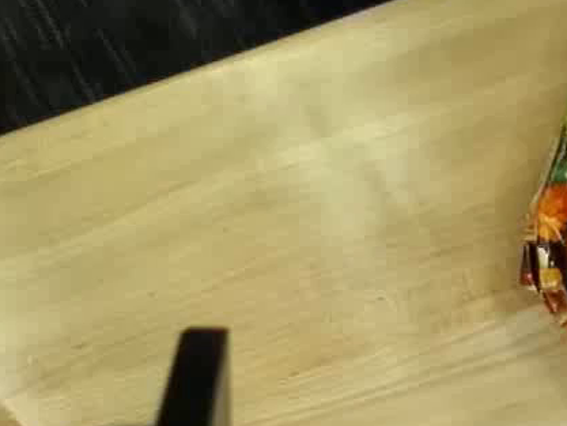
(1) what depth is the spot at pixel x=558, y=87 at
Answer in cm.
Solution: 45.6 centimetres
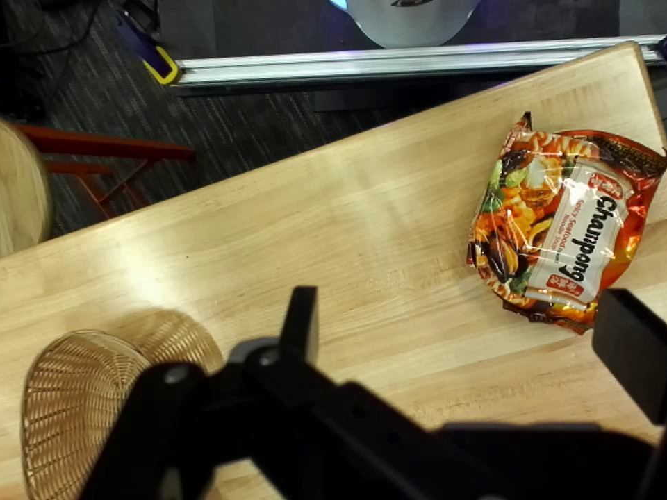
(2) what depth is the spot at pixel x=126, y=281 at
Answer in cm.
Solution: 53.0 centimetres
